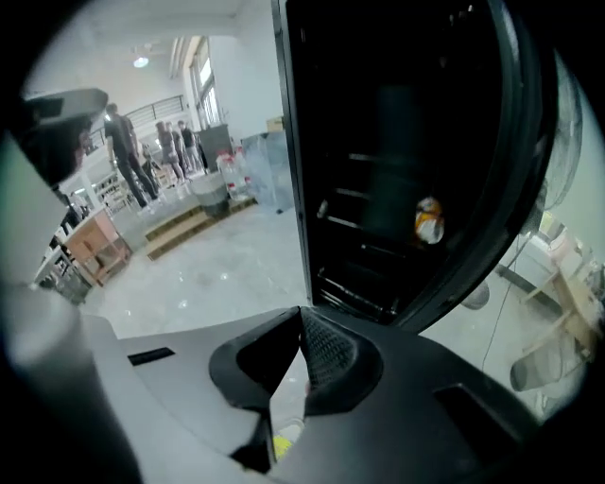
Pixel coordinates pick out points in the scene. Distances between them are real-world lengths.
the spot at pixel column 215, row 293–the spot at pixel column 234, row 217 distance:
0.97 m
farther one between the spot at pixel column 234, row 217 and the spot at pixel column 276, row 171:
The spot at pixel column 234, row 217
depth offset the spot at pixel column 239, row 119 relative to the spot at pixel column 232, row 255:
0.83 m
viewer distance to the spot at pixel column 215, row 293:
0.79 m
the spot at pixel column 181, row 210 to the spot at pixel column 232, row 255 straight line:
1.21 m
the spot at pixel column 181, row 210 z distance from camera:
1.49 m
the spot at pixel column 269, row 285 depth value:
0.83 m
distance from the spot at pixel column 239, row 119 to the spot at pixel column 276, row 171:
1.75 m
